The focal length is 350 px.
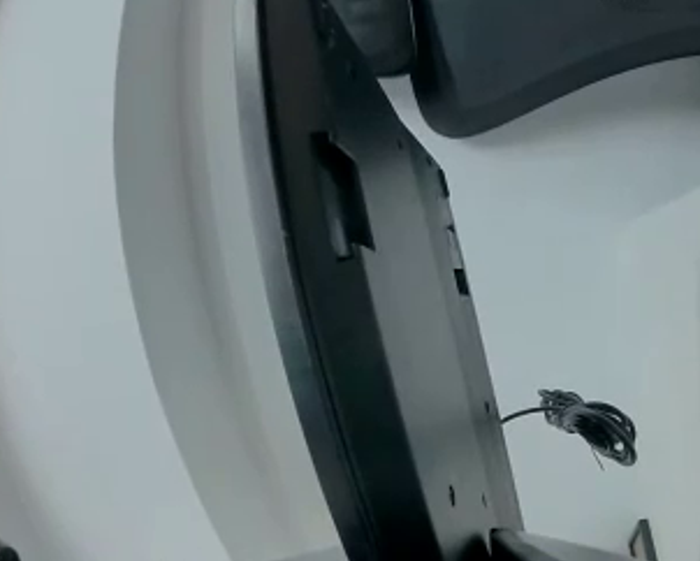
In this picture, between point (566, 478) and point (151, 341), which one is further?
point (151, 341)

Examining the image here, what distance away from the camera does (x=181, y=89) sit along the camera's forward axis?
28.29 inches

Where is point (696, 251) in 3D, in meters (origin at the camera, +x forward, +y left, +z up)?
(0.329, -0.448, 0.065)

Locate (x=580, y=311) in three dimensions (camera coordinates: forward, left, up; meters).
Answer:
(0.427, -0.324, -0.034)

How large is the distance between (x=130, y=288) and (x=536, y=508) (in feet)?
2.768

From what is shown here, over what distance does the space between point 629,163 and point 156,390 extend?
2.902ft

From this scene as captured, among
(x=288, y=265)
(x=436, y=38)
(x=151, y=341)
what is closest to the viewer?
(x=288, y=265)

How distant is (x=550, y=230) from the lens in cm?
44.8

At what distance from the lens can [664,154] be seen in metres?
0.364

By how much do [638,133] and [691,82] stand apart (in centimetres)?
12.4

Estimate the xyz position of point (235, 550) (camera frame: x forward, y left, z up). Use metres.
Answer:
(0.662, 0.296, -0.581)

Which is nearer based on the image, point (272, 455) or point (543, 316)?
point (543, 316)

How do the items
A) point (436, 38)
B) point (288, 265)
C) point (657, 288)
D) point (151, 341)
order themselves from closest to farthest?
point (288, 265) → point (657, 288) → point (436, 38) → point (151, 341)

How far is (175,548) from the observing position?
24.45 inches

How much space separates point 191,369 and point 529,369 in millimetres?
669

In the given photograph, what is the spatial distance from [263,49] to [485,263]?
468 mm

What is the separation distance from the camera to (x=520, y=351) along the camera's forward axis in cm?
46.9

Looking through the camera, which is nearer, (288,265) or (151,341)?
(288,265)

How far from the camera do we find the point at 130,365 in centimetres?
62.4

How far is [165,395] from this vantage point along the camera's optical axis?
0.668 meters

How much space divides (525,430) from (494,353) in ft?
0.454

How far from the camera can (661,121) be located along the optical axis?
36.4 cm

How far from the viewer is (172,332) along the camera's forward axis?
723mm
